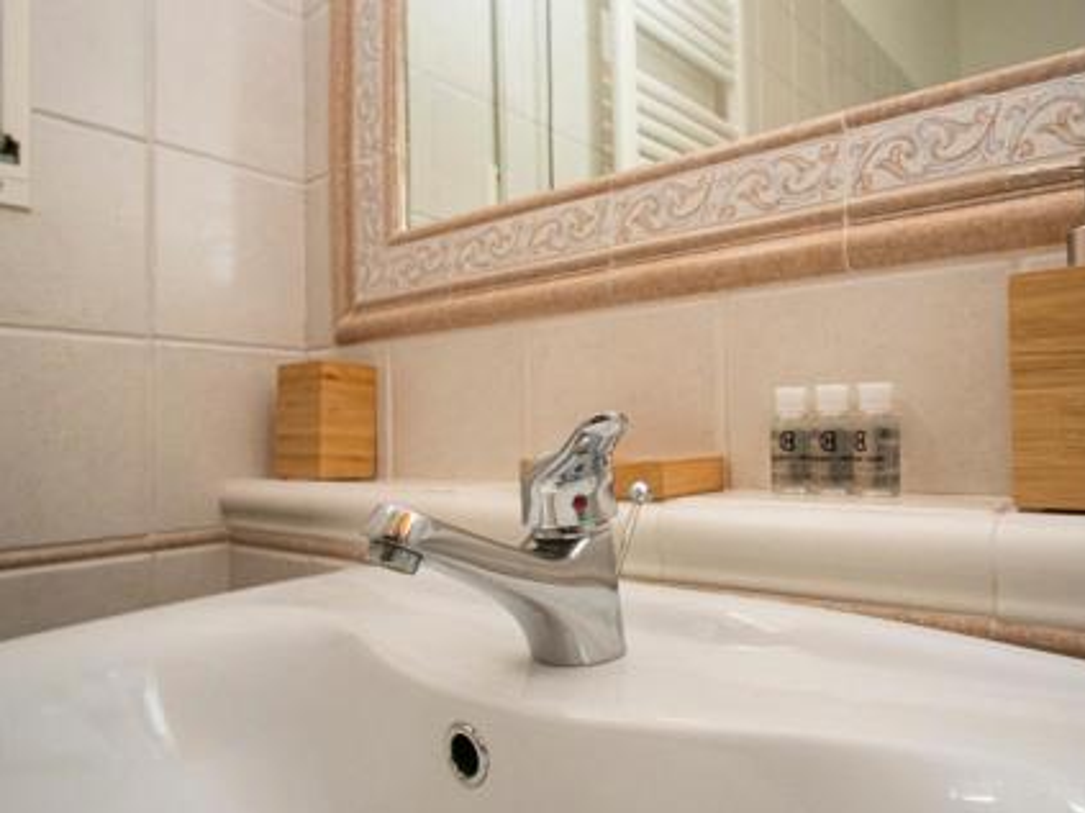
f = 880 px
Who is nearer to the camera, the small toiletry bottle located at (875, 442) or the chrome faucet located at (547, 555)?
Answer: chrome faucet
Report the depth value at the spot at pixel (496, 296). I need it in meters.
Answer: 0.776
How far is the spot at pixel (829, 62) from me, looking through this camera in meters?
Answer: 0.630
